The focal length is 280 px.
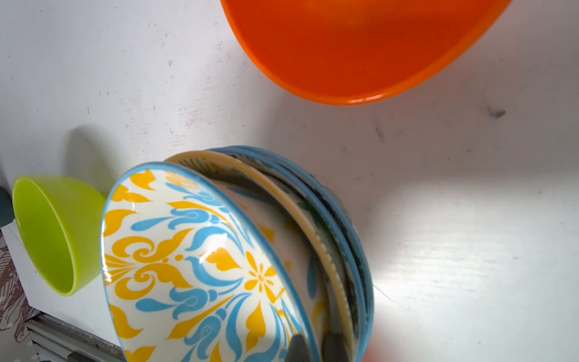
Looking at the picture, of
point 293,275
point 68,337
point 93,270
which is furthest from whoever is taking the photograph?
point 68,337

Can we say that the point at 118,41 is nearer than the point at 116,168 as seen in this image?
Yes

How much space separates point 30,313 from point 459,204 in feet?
2.741

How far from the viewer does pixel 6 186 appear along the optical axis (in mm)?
487

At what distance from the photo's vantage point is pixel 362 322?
0.097 metres

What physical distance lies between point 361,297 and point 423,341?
0.095 m

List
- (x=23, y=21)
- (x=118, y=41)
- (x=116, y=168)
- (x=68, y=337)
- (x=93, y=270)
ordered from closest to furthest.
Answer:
(x=118, y=41)
(x=93, y=270)
(x=116, y=168)
(x=23, y=21)
(x=68, y=337)

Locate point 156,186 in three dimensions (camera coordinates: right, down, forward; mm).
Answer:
(-54, 2, 120)

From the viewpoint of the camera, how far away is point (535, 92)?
0.108m

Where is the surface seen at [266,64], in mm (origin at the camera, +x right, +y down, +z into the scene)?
(-8, -42, 112)

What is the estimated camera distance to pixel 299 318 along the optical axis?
0.248 feet

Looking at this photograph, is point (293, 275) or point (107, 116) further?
point (107, 116)

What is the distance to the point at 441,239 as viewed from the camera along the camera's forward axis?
141 mm

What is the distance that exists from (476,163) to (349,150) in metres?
0.063

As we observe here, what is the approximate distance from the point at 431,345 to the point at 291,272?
0.133 m

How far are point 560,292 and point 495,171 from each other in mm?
60

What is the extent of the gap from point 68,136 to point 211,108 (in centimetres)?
22.4

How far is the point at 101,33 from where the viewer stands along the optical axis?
26.0 cm

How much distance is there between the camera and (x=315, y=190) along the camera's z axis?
10.4 centimetres

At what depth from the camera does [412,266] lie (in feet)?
0.499

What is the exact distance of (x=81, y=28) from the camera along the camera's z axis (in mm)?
274

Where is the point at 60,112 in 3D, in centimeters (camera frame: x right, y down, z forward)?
(-24.7, -6.9, 33.2)

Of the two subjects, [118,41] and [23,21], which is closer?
[118,41]
